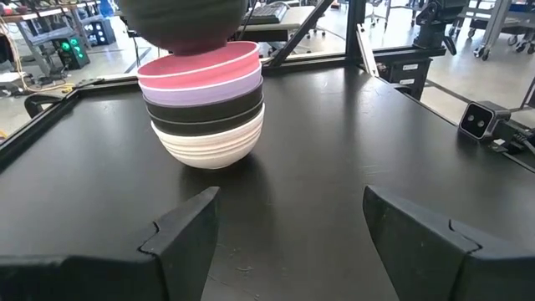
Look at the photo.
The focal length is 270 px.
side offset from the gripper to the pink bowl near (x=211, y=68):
Left: 0.068 meters.
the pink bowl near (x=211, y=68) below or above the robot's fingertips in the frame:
Above.
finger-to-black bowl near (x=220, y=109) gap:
0.198 meters.
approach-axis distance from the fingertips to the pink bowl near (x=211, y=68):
0.180 meters.
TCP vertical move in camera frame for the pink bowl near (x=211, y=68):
Up.
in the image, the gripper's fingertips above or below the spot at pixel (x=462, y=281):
Above.
